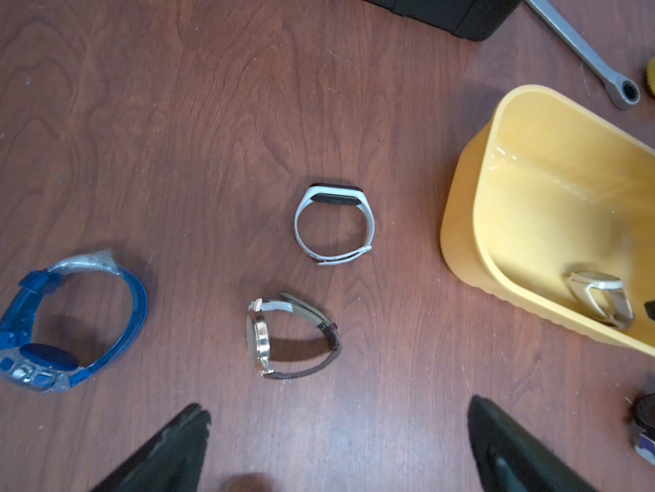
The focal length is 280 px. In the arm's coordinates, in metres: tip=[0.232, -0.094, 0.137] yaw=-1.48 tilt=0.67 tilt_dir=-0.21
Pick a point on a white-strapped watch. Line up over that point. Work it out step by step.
White-strapped watch: pixel (324, 193)
Going straight down, the gripper lands at: (306, 347)
Offset right in the image ≈ 0.010 m
Offset up in the image ≈ 0.114 m
Image right, in the arm's axes = (cos(yaw), sin(yaw)) = (cos(-1.48), sin(-1.48)) = (0.091, -0.996)
Image up, in the arm's axes = (-sin(yaw), cos(yaw)) = (0.996, 0.091)
Move = offset right * image right + offset up * image up = 0.010 * (0.091, -0.996) + 0.114 * (0.996, 0.091) = (0.114, 0.000) m
Target = tip + move = (0.232, -0.094) + (0.114, 0.000) = (0.346, -0.094) m
Distance to move = sqrt(0.114^2 + 0.000^2) = 0.114 m
Lined up already (within 0.02 m)? 0.114 >= 0.02, so no
